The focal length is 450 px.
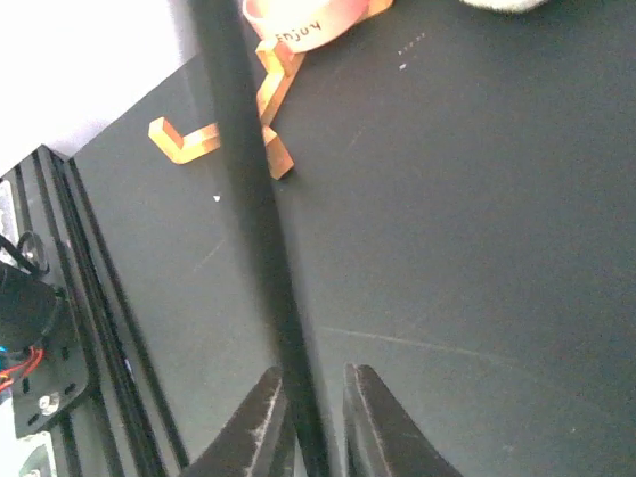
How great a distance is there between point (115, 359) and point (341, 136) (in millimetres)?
255

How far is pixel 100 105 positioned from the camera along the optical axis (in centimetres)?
60.3

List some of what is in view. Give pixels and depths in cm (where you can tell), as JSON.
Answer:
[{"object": "orange bracket", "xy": [271, 96], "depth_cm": 41.3}, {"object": "loose pole", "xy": [245, 175]}]

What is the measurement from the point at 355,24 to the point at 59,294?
38.1cm

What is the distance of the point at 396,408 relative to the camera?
0.240 feet

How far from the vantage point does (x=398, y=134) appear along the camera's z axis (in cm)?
34.8

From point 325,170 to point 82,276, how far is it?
0.242 m

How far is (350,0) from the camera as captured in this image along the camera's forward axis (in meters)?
0.414

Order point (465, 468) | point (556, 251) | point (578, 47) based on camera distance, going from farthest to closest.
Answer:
point (578, 47) > point (556, 251) > point (465, 468)

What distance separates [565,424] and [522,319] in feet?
0.178

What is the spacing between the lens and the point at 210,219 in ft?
1.255

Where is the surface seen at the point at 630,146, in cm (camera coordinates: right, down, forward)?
(18.8, -5.5, 26.9)

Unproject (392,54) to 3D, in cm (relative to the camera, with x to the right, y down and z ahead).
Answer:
(6.8, -16.7, 40.2)

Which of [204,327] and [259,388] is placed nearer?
[259,388]

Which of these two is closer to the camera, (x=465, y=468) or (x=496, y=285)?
(x=465, y=468)

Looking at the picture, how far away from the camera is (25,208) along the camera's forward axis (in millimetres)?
511

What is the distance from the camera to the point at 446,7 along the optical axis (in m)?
0.408

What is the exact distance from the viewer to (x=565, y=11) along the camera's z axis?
1.136 ft
